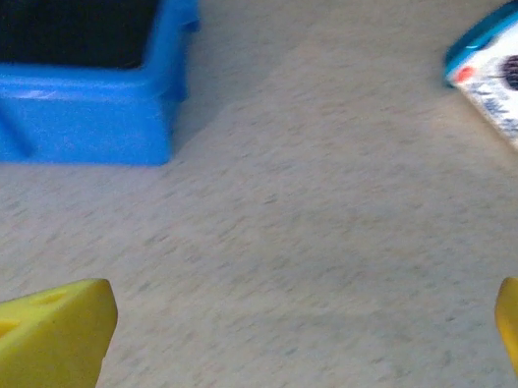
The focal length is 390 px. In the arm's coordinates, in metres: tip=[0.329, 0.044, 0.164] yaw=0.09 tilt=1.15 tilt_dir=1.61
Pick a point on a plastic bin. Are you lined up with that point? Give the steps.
Plastic bin: pixel (47, 113)
Where the gripper would land if lowered vertically: below the image
Offset right in the image ≈ -0.144 m
Offset up in the image ≈ 0.131 m
Image right, in the arm's axes = (cos(yaw), sin(yaw)) = (cos(0.09), sin(0.09)) = (0.996, 0.090)
Image up, in the arm's axes = (-sin(yaw), cos(yaw)) = (-0.090, 0.996)
Move = offset right · image right + offset up · image up = -0.144 · (0.996, 0.090) + 0.131 · (-0.090, 0.996) = (-0.155, 0.118) m
Goal = tip + move = (0.329, 0.044) + (-0.155, 0.118) = (0.174, 0.162) m
Length of the move = √((-0.155)² + 0.118²) = 0.195 m
Lined up (within 0.02 m)? 0.195 ≥ 0.02, so no
